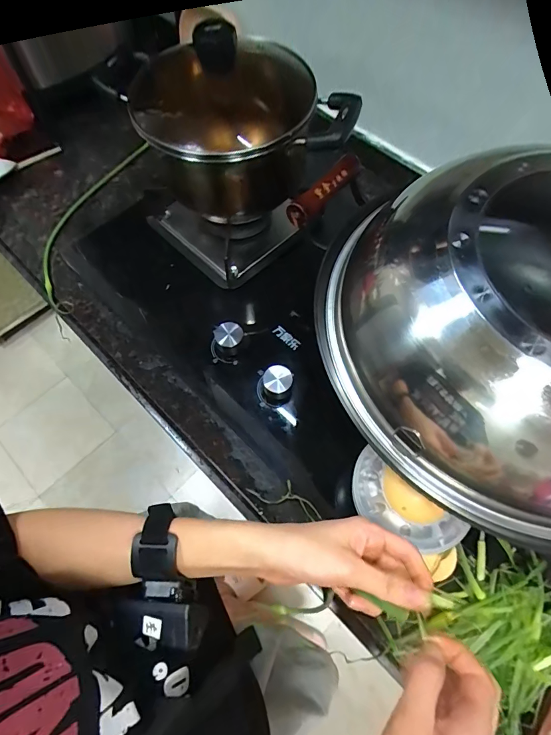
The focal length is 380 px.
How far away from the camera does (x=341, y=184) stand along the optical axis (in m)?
0.43

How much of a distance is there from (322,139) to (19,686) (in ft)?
1.66

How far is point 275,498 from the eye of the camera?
461 millimetres

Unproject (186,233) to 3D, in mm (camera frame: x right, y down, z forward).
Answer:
(-141, -213, 613)

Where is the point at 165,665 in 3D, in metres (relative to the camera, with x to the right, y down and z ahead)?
(-0.084, 0.228, 0.294)

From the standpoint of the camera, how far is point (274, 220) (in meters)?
0.58

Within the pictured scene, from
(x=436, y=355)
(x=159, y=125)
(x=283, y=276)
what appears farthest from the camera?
(x=283, y=276)

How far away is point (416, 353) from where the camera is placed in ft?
1.37

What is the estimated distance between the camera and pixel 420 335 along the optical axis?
1.342ft

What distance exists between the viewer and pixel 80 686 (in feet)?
0.68

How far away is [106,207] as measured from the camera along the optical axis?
621mm

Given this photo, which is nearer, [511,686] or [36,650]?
[36,650]

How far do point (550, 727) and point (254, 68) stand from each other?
80.1 cm

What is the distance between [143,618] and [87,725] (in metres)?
0.09

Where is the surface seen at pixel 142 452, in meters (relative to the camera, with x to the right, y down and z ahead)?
(-0.409, 0.262, 1.183)

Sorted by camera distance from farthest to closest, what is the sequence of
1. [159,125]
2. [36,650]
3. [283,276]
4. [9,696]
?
1. [283,276]
2. [159,125]
3. [36,650]
4. [9,696]

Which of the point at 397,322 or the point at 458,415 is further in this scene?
the point at 397,322

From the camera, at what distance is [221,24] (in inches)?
16.06

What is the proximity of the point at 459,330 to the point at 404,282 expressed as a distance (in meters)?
0.07

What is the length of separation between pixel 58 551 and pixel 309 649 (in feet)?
1.64

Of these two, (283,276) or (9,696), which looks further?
(283,276)

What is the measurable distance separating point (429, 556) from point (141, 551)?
0.884 ft

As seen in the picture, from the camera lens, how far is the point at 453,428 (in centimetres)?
36.4
